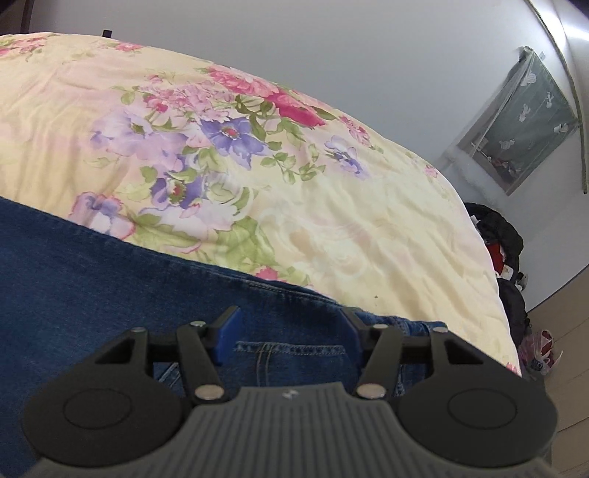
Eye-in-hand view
How far does the camera sit from the spot at (97,230)?
[a] 13.2 cm
[b] 19.3 cm
Answer: b
I'd like to know the distance between the spot at (424,408) and the spot at (455,146).
[a] 208.1 cm
[b] 122.8 cm
Answer: a
Of the spot at (97,130) and the spot at (424,408), which has the smaller depth?
[a] the spot at (424,408)
[b] the spot at (97,130)
Answer: a
Of the spot at (455,146) and the spot at (274,176), is the latter farther from the camera?
[a] Yes
[b] No
Answer: b
